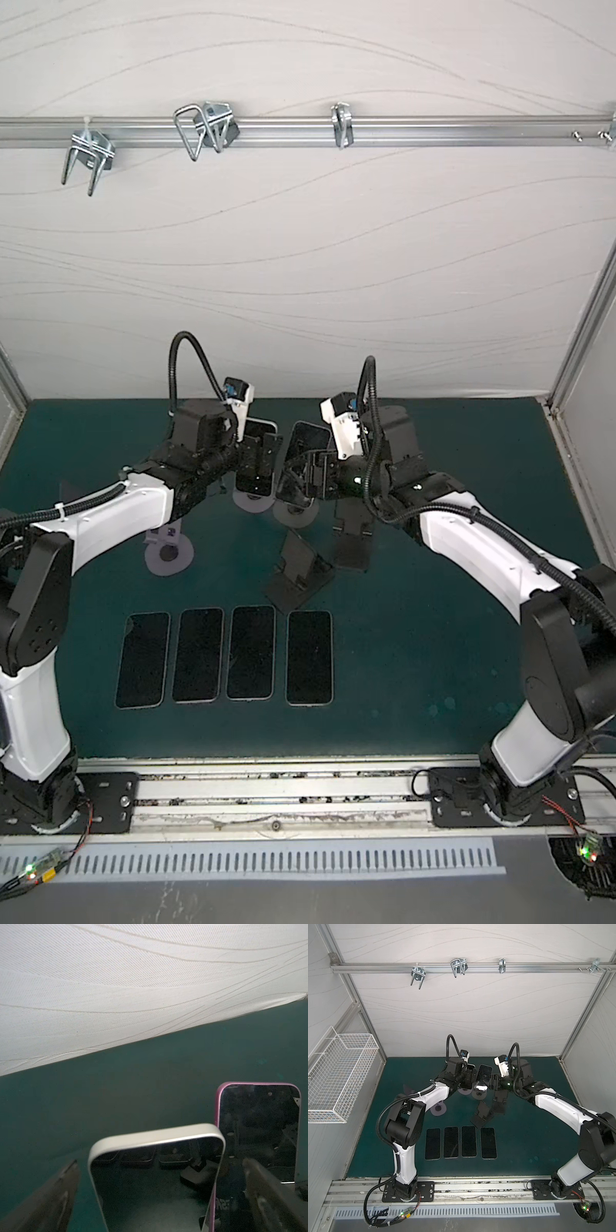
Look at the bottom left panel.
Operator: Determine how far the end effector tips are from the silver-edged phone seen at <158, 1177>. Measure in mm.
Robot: 3
